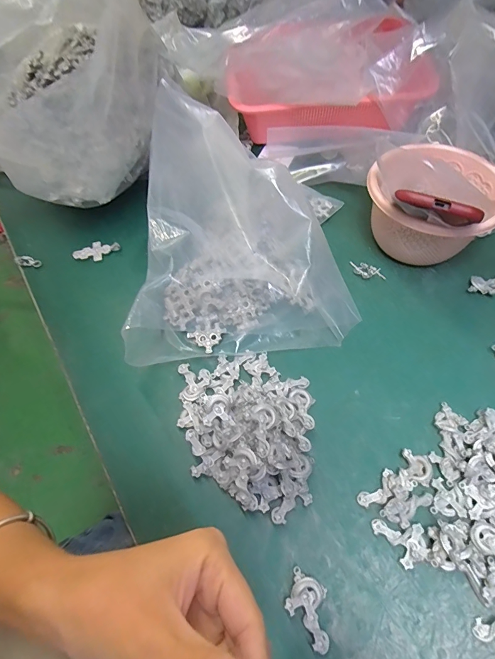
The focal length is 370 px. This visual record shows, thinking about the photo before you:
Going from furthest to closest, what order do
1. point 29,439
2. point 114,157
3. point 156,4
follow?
point 29,439 → point 156,4 → point 114,157

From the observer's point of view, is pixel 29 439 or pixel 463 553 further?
pixel 29 439

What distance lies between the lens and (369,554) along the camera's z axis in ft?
0.973

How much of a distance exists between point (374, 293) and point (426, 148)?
0.189 metres

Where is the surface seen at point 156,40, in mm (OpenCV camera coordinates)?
(-129, -408, 517)

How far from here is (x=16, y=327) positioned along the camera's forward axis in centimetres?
133.9

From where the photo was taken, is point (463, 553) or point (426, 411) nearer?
point (463, 553)

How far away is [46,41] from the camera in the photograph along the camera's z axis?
54.7cm

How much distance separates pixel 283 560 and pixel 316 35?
1.927ft

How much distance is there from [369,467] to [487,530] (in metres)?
0.098

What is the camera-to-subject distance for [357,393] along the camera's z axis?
0.373 m

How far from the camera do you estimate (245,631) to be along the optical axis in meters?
0.160

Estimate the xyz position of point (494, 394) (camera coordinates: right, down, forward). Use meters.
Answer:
(0.245, 0.065, 0.365)

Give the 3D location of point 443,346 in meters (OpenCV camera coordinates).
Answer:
(0.212, 0.018, 0.397)

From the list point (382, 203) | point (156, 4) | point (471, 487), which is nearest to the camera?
point (471, 487)

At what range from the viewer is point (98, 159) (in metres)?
0.450

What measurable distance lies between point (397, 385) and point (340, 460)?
100 millimetres

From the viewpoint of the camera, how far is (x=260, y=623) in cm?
16.3

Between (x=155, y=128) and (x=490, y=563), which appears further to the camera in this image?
(x=155, y=128)

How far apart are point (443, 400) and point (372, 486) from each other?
0.115 meters

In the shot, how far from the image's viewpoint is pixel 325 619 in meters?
0.274

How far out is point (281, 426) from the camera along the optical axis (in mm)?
323

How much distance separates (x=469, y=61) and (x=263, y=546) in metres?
0.510
